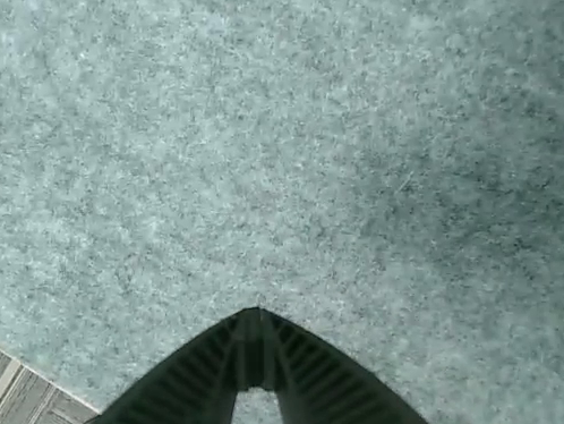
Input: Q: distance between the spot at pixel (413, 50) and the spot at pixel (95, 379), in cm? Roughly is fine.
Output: 17cm
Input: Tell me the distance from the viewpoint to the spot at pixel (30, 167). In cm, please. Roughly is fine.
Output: 19cm
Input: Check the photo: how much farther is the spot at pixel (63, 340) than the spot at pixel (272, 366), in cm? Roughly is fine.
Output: 9cm
